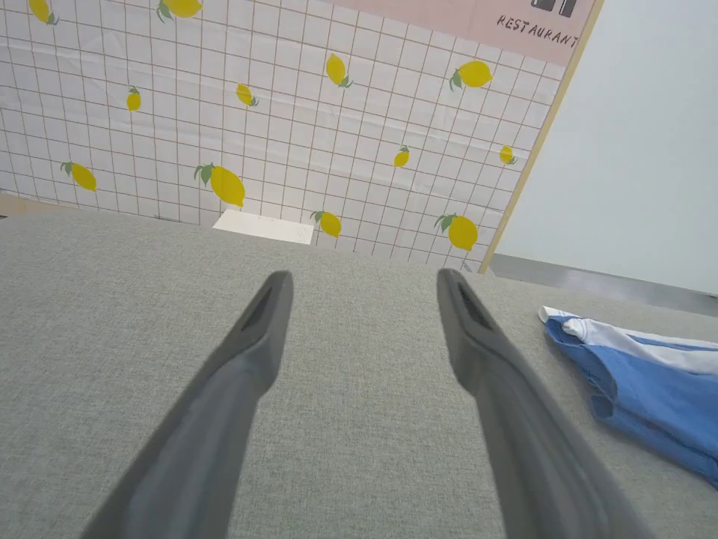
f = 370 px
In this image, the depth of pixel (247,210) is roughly 0.890 meters.
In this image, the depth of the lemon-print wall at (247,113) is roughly 0.763 meters.
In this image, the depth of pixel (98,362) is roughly 0.215 meters.
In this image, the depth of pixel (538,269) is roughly 1.194 meters.
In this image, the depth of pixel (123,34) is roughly 0.671 meters.
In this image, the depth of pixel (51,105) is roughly 0.738 meters.
